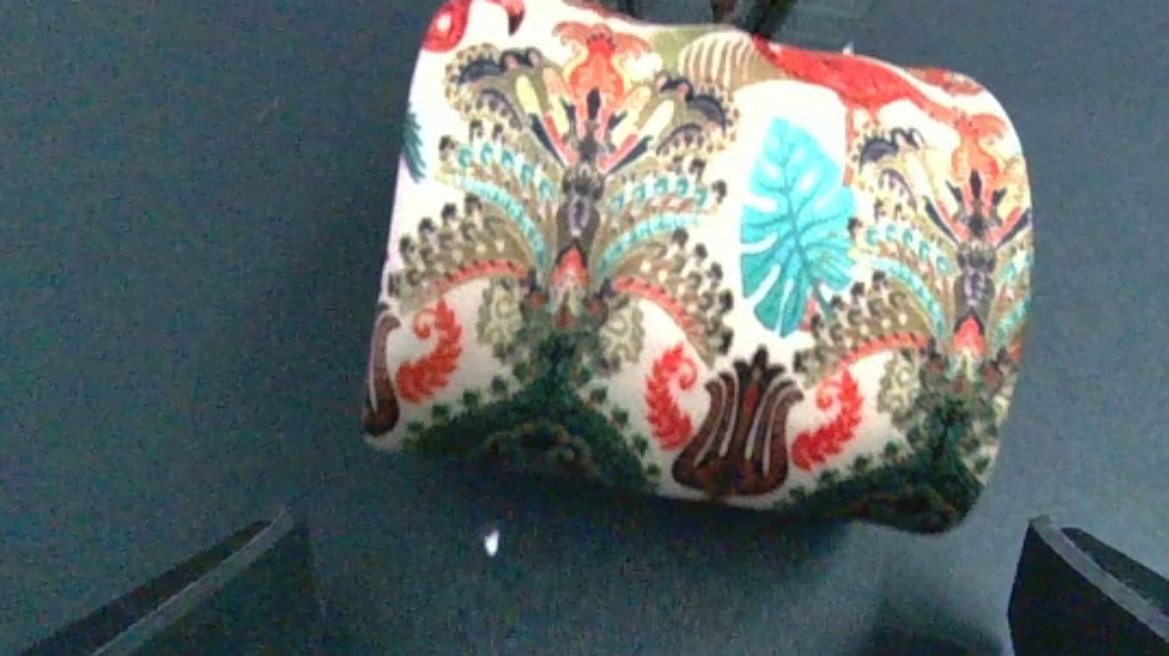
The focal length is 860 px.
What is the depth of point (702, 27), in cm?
8.8
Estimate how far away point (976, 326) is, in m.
0.085
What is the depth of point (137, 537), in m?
0.102
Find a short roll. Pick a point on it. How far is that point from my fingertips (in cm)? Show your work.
Where the fingertips would meet: pixel (665, 576), depth: about 9.6 cm
Short roll: pixel (702, 266), depth: about 8.1 cm
Forward = object depth - fingertip depth = 8.1 - 9.6 = -1.5 cm
Right of the fingertips: about 0.3 cm
Down from the fingertips: about -3.5 cm
Distance = sqrt(forward^2 + right^2 + down^2) = sqrt((-1.5)^2 + 0.3^2 + (-3.5)^2) = 3.8 cm
